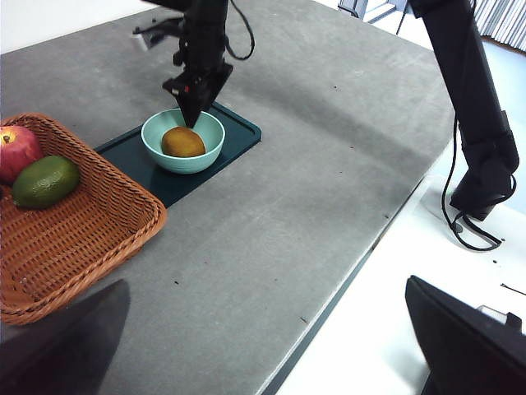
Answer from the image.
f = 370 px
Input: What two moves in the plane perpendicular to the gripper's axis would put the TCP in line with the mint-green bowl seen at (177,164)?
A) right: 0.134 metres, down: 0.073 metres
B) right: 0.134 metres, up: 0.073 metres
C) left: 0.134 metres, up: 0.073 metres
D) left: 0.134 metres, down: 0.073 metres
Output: D
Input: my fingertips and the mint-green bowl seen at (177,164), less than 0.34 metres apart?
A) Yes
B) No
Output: B
